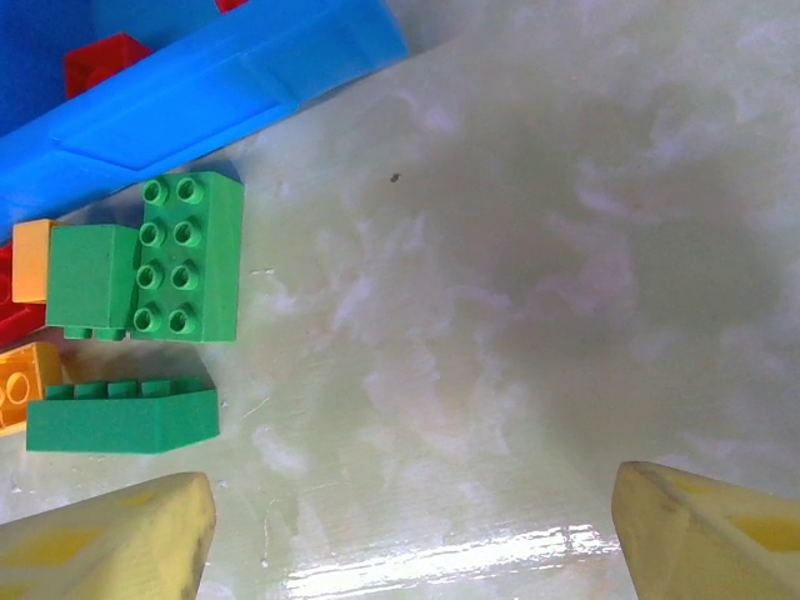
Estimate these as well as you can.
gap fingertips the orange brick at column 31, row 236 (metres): 0.19
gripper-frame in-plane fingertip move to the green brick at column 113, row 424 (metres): left 0.10, then down 0.04
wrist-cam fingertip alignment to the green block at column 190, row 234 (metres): left 0.08, then up 0.02
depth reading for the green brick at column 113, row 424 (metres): 0.17
